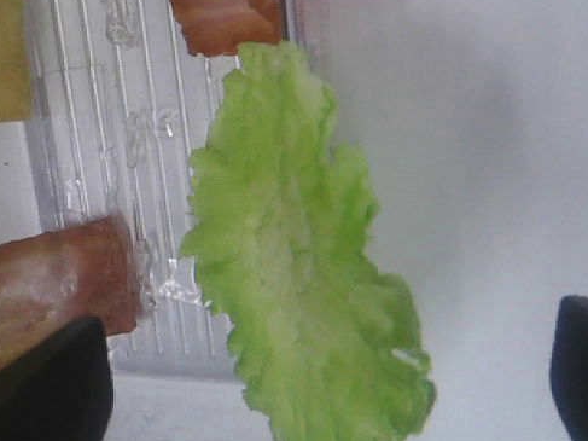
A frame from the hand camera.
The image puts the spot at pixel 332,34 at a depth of 18.3cm.
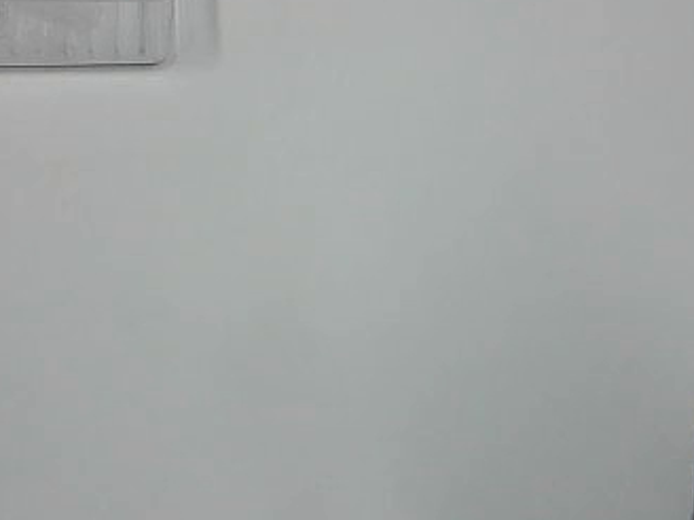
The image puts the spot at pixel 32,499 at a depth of 33.3cm.
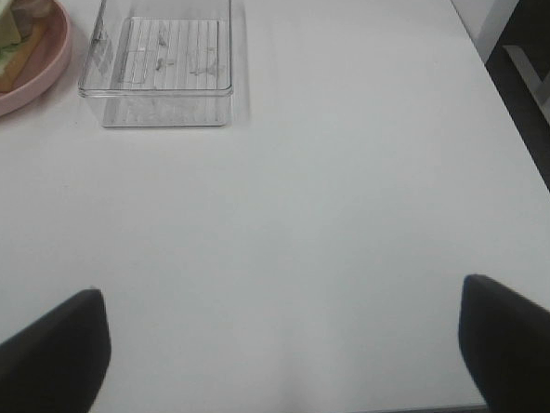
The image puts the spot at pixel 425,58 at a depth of 51.3cm.
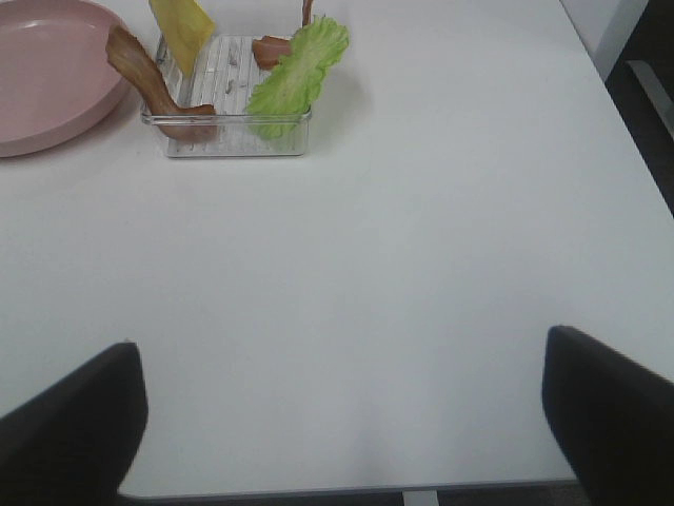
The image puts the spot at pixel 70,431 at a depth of 8.9cm.
